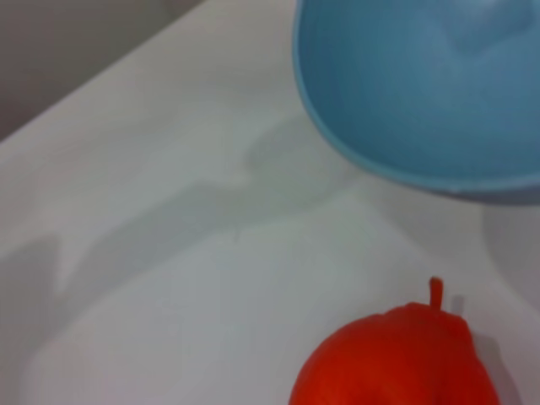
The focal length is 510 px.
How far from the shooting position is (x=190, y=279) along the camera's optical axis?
370 millimetres

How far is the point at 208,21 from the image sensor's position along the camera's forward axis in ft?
2.002

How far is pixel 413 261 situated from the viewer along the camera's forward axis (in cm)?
31.7

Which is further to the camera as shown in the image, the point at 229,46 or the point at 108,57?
the point at 108,57

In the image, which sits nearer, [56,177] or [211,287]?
[211,287]

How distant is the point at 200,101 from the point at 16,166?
0.729ft

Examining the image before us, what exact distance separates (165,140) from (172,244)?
131 millimetres

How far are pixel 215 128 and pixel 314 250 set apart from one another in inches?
7.11

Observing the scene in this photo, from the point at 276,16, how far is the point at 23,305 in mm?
380

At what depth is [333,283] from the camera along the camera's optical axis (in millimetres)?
327

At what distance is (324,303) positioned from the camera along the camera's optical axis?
1.052 ft

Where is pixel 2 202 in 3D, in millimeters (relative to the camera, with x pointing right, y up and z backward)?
(-278, 1, -526)

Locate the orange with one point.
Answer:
(396,359)

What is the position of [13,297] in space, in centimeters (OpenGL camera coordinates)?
(-21.9, -7.8, -43.0)

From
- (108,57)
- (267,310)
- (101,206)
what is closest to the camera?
(267,310)

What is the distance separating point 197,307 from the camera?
354 millimetres

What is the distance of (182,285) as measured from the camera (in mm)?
370

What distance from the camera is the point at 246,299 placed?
343 mm
